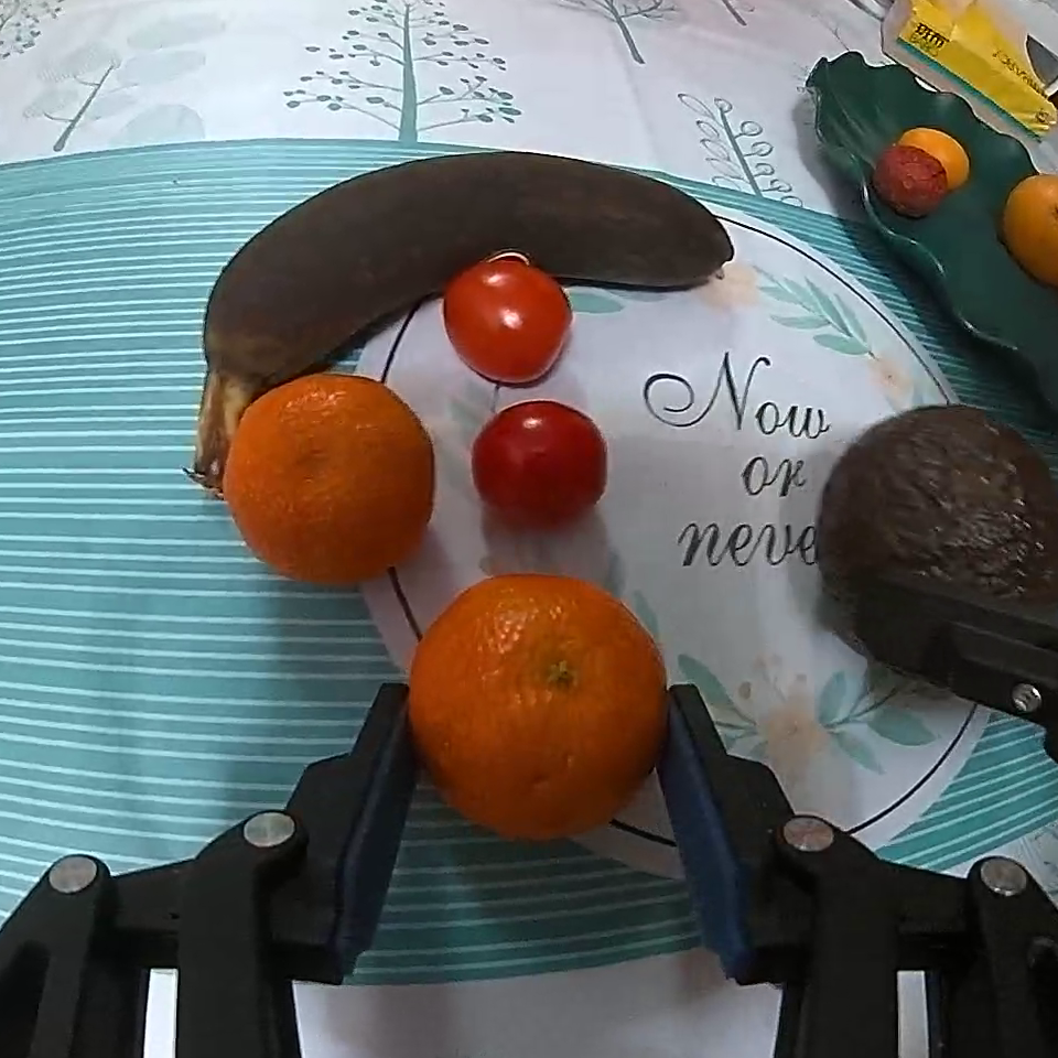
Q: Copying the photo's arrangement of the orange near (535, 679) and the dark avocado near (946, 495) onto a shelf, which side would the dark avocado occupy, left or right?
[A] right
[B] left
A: [A]
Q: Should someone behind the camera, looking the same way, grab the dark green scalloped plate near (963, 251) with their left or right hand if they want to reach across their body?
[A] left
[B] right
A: [A]
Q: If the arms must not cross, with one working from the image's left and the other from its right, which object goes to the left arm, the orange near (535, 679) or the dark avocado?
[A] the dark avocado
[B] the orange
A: [B]
